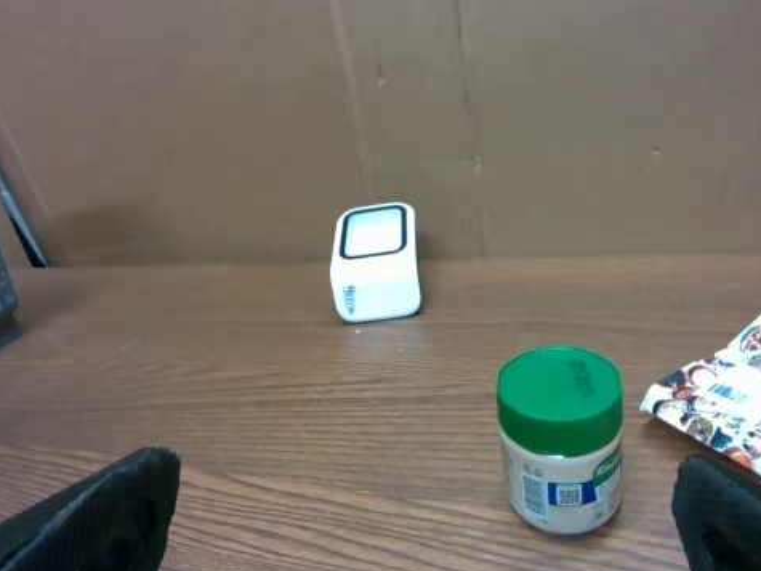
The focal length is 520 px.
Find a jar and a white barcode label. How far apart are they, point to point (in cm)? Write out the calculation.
Jar: pixel (558, 384), depth: about 27.4 cm
White barcode label: pixel (534, 488), depth: about 27.3 cm
Offset in the image plane: about 5.6 cm
Depth offset = 27.4 - 27.3 = 0.1 cm
Straight-line distance = sqrt(offset in the image plane^2 + depth offset^2) = sqrt(5.6^2 + 0.1^2) = 5.6 cm
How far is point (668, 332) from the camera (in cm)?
44.7
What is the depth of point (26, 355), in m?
0.599
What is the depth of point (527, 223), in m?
0.624
